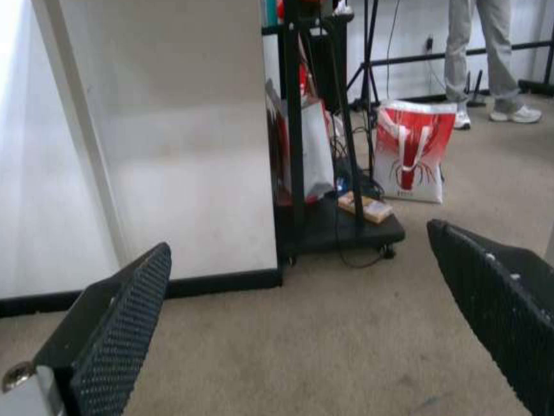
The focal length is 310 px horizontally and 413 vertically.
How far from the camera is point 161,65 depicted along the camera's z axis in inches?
30.02

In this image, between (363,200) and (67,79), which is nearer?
(67,79)

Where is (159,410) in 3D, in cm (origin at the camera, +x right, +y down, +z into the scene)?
(-25.5, 33.2, 66.5)

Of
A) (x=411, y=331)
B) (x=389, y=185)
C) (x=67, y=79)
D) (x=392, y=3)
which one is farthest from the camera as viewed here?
(x=392, y=3)

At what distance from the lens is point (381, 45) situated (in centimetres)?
273.4

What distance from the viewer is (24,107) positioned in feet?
2.545

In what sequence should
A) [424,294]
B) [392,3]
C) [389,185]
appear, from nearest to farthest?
1. [424,294]
2. [389,185]
3. [392,3]

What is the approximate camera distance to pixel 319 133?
108.1 cm

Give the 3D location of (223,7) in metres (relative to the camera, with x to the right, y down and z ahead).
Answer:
(-0.126, -0.353, 0.734)

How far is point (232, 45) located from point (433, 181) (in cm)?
94.7

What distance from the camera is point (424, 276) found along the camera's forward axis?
0.956 meters

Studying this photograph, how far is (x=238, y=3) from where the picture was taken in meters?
0.734

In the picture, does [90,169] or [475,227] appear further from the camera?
[475,227]

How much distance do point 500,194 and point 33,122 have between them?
1.697m

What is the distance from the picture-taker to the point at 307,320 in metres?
0.848

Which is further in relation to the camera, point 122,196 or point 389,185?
point 389,185

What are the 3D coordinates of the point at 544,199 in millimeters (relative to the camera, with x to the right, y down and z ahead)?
(1101, -28, 1294)

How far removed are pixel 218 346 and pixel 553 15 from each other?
3.354 m

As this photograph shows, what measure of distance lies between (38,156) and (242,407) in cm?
71.9

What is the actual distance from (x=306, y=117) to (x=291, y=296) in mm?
444

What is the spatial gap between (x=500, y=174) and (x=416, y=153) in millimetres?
583

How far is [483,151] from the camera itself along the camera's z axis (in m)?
1.791

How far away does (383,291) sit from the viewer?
36.05 inches
